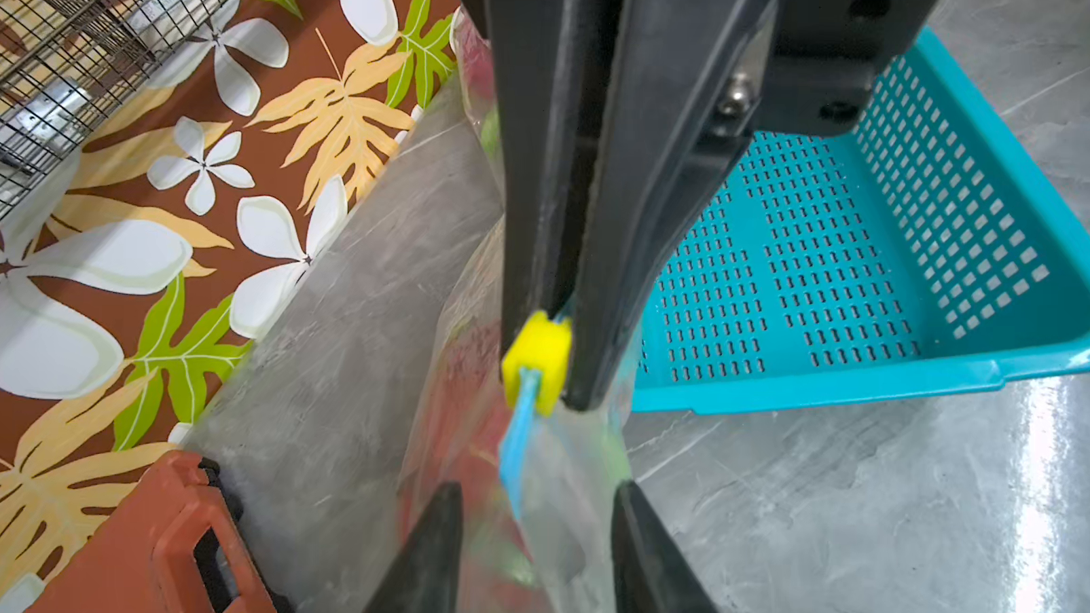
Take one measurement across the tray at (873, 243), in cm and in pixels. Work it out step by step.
Physical size ~ 23.6 cm
Edge pixels: (672, 410), (1047, 180)
Apparent size = sqrt((1047 - 672)**2 + (410 - 180)**2) = 440 px
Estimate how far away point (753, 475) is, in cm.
31.5
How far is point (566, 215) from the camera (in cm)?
7.9
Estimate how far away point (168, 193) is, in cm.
48.6
